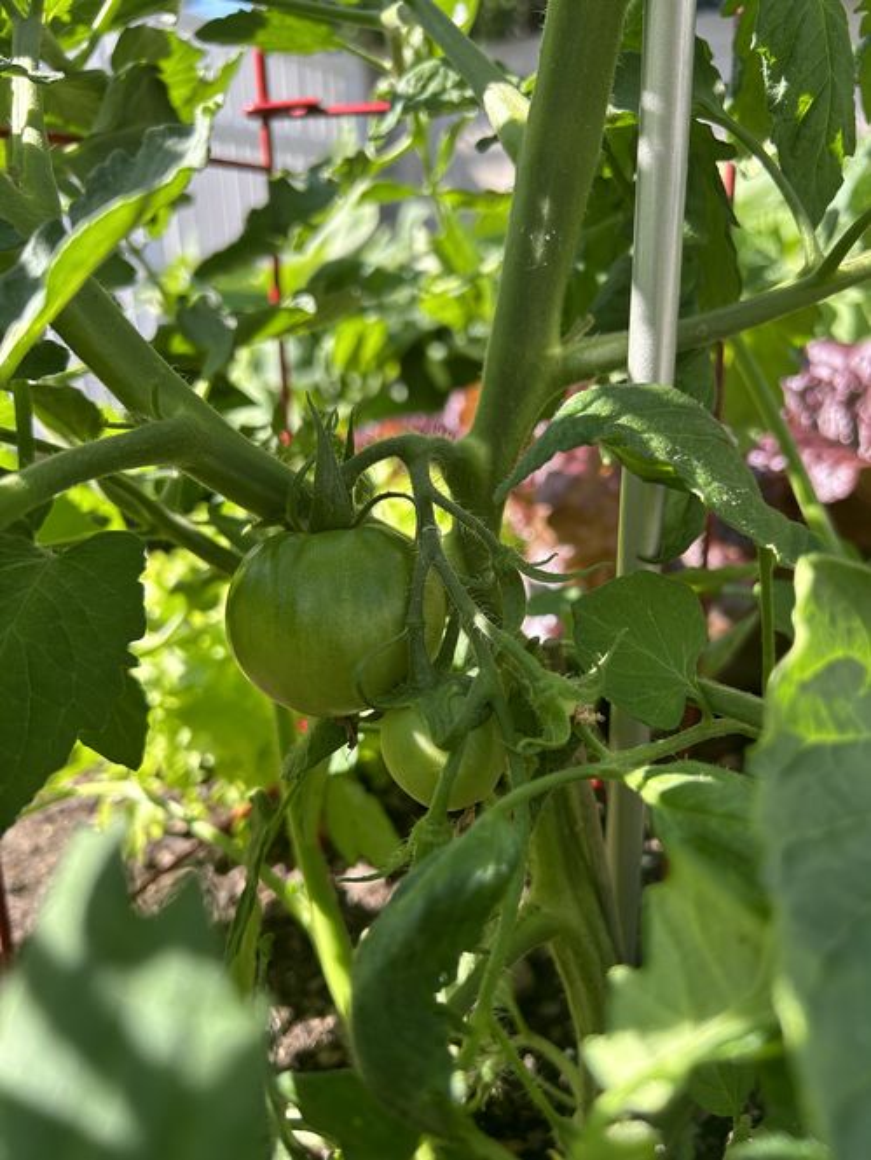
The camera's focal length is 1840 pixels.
Of the green tomato at pixel (x=329, y=616) and the green leaf at pixel (x=421, y=970), the one with the larger depth is the green tomato.
The red garden stake at pixel (x=269, y=168) has a depth from the camera of 101.8 centimeters.
The camera sees the small green tomato at pixel (x=432, y=759) at a depth of 48.8 centimeters.
In this image, the depth of the point at (x=110, y=925) is roughly 32.3 centimeters.
Relative to the camera, the point at (x=585, y=513) is deeper than the point at (x=639, y=661) by 60.0 centimeters.
